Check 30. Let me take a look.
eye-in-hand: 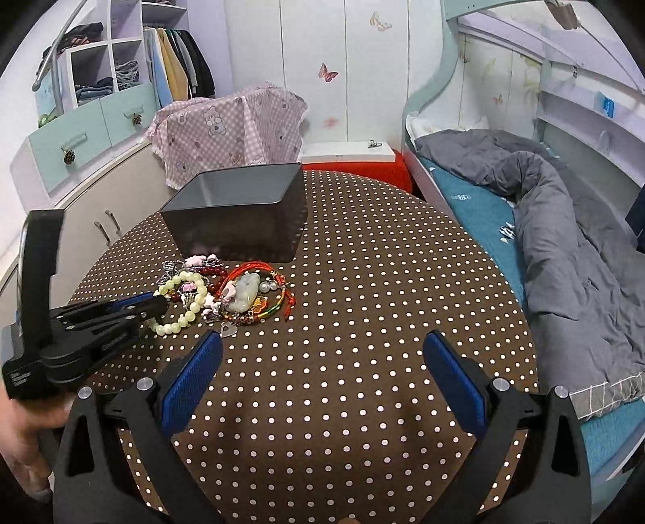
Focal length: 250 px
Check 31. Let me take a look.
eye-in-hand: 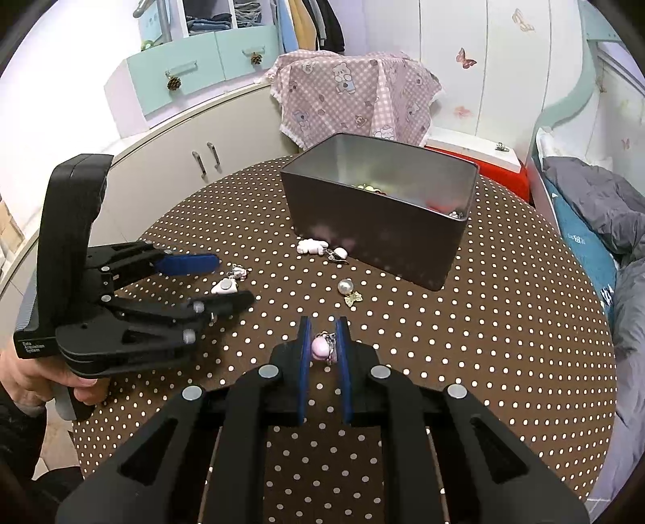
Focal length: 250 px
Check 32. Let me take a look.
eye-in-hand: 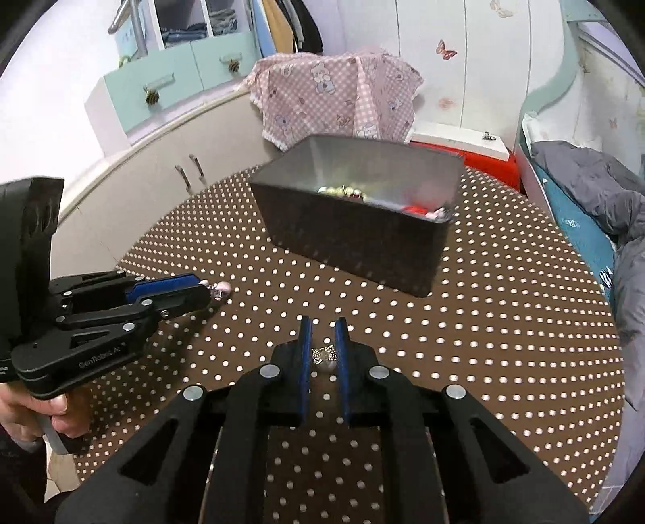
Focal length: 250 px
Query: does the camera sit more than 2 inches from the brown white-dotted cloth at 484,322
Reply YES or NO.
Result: YES
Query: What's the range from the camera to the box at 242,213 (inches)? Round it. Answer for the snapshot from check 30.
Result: 8 inches
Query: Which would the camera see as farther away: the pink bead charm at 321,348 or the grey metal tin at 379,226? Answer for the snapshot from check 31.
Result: the grey metal tin
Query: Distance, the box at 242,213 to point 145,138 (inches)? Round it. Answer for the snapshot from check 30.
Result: 41 inches
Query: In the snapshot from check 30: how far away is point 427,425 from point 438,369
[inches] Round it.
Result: 3 inches
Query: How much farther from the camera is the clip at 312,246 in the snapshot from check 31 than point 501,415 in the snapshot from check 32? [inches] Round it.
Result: 4 inches
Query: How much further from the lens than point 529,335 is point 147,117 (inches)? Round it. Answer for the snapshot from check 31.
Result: 17 inches
